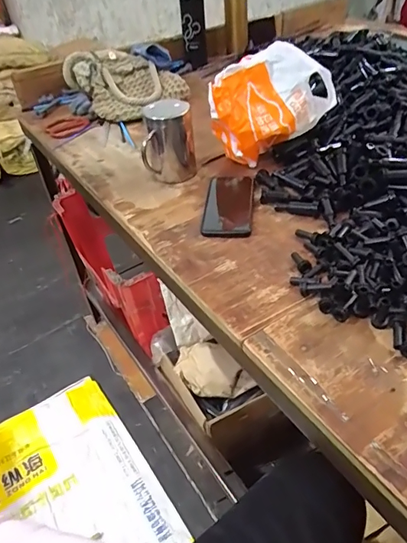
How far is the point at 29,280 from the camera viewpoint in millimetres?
1717

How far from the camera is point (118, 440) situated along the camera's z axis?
1.173m

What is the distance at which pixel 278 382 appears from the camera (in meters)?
0.444

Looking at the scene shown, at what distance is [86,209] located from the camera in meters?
1.155

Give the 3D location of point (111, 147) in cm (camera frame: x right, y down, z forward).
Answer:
(-18.6, -24.9, 87.0)

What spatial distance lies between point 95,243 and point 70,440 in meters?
0.550

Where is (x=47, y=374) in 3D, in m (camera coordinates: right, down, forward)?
(-0.489, 0.323, 1.356)

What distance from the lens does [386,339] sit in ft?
1.544

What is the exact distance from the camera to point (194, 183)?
73.9cm

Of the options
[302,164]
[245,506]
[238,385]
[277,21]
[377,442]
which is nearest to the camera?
[377,442]

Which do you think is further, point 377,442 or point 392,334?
point 392,334

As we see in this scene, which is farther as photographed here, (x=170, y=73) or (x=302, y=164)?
(x=170, y=73)

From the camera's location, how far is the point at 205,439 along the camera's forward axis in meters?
0.999

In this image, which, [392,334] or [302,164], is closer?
[392,334]

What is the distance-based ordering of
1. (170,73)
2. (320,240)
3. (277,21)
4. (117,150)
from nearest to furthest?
(320,240)
(117,150)
(170,73)
(277,21)

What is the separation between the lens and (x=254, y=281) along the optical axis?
551 mm

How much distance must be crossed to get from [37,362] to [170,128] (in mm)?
985

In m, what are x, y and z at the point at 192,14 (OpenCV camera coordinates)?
(-0.028, -0.641, 1.079)

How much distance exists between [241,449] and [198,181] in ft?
2.139

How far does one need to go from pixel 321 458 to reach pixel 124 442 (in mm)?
848

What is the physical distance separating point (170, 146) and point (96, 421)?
825 millimetres

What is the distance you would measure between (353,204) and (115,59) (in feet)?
2.297

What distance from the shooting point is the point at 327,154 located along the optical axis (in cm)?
69.3
